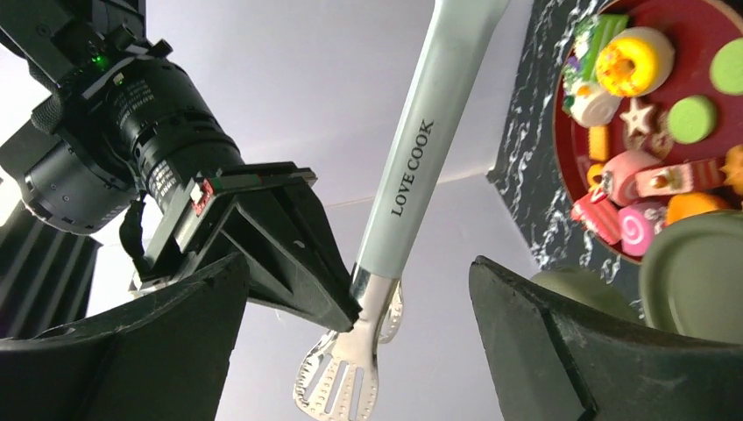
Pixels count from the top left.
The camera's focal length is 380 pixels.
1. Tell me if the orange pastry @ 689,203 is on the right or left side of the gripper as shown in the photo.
right
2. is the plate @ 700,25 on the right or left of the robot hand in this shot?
right
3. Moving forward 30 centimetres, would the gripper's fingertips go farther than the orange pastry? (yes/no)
yes
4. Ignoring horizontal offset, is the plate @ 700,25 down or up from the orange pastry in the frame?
up
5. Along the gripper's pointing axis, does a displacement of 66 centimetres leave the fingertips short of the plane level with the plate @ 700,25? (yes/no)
no
